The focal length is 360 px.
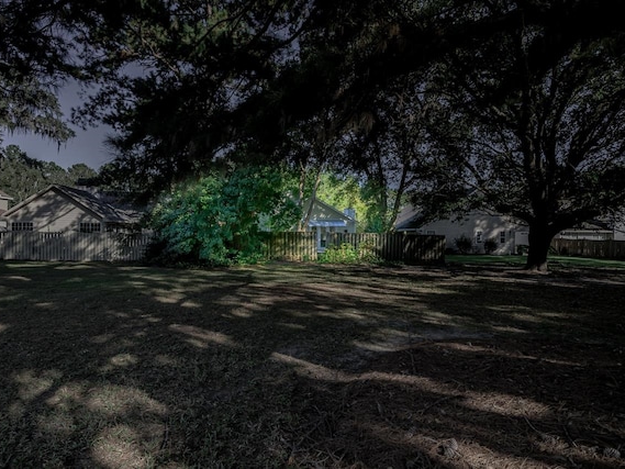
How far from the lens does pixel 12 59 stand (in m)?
4.05

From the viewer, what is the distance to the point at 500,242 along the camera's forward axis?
32.8 m

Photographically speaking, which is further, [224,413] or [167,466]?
[224,413]

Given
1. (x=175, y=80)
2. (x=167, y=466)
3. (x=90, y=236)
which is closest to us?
(x=167, y=466)

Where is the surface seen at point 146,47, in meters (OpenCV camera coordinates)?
(-4.26, -4.79, 9.13)

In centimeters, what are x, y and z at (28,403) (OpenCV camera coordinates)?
(-226, 134, 279)

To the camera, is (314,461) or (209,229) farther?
(209,229)

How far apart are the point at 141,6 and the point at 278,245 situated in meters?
15.1

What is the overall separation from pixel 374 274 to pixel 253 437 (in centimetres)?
1104

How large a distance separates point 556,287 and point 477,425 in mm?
9685

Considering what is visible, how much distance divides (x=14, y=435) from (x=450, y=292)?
8321 mm

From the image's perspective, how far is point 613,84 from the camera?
11907mm

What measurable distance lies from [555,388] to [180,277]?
389 inches

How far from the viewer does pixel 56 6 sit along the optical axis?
384 centimetres

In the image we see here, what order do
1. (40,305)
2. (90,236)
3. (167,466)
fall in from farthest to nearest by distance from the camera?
(90,236), (40,305), (167,466)

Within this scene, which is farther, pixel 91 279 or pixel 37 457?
pixel 91 279

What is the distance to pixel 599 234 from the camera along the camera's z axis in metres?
33.5

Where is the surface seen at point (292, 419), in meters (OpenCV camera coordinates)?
(-0.15, 1.33, 2.61)

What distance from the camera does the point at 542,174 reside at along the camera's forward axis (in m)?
13.0

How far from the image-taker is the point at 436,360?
3.38m

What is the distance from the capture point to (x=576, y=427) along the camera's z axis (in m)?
2.18

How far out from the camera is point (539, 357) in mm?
3513

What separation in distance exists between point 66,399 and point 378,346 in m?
3.06
